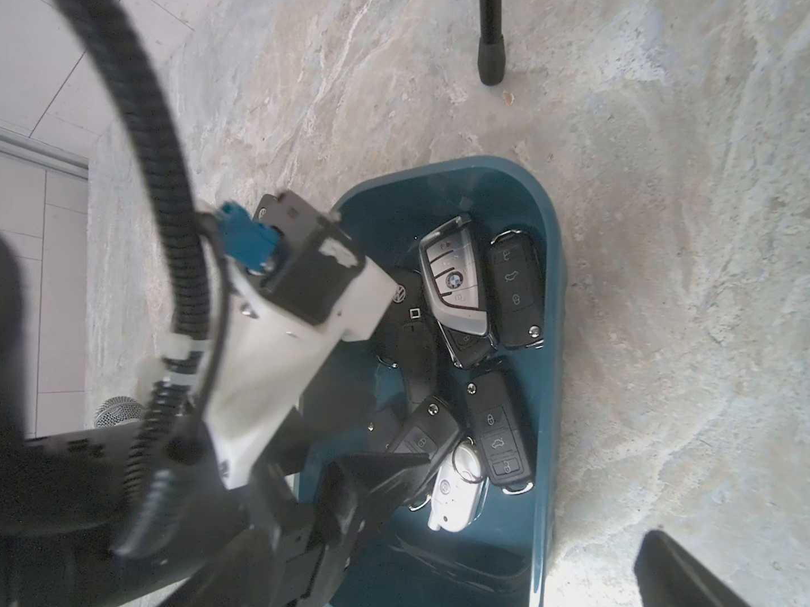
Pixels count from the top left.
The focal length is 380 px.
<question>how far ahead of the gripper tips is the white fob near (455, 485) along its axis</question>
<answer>4.6 in.</answer>
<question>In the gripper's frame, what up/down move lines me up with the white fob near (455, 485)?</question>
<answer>4.3 in down.</answer>
